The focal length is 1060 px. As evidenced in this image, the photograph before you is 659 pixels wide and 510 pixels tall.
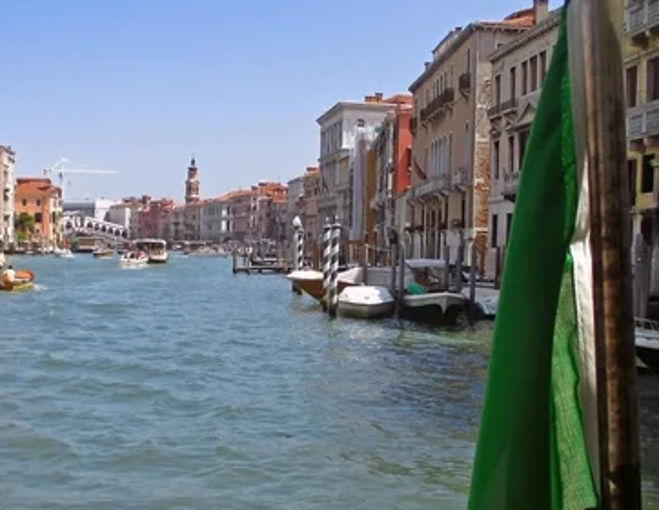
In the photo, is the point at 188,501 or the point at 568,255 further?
the point at 188,501

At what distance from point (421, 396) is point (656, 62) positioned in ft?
29.8

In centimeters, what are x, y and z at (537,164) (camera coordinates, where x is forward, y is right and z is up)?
(167, 32, 14)

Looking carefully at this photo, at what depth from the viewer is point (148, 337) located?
1879 cm

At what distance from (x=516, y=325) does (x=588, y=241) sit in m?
0.18

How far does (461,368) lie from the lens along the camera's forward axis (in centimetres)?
1471

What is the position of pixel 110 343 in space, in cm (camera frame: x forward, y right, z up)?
(1745, -363, -146)

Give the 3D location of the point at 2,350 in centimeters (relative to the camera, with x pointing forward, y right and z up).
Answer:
(1578, -490, -143)

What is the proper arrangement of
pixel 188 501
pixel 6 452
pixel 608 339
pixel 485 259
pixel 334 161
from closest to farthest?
1. pixel 608 339
2. pixel 188 501
3. pixel 6 452
4. pixel 485 259
5. pixel 334 161

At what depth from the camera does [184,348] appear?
55.2 ft

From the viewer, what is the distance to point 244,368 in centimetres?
1444

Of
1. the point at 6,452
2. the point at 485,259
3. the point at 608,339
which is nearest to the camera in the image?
the point at 608,339

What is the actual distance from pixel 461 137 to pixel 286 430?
82.7 ft

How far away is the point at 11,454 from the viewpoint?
8.05m

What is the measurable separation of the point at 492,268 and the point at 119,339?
544 inches

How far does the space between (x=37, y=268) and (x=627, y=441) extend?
2457 inches

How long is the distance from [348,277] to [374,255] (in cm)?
2241

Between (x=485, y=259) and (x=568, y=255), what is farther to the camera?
(x=485, y=259)

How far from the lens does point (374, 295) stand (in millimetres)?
24185

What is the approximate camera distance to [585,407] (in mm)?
1662

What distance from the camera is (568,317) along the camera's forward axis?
1.67 metres

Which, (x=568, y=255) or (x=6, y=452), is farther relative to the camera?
(x=6, y=452)

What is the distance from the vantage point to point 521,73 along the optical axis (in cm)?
2796
